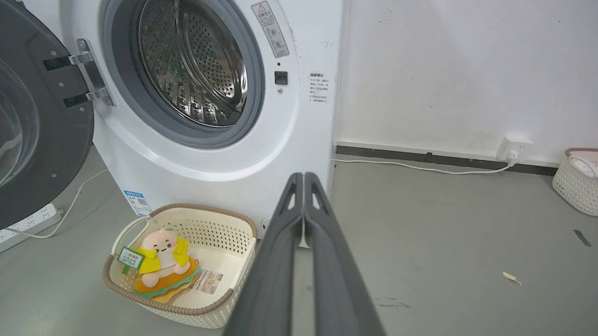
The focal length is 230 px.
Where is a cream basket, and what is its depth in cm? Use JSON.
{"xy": [218, 231], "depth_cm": 62.4}
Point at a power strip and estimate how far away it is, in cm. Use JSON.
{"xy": [46, 217], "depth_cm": 75.1}
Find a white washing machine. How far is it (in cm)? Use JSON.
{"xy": [146, 52], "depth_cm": 51.2}
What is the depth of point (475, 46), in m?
0.71
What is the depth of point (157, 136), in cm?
54.0
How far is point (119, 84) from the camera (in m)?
0.48
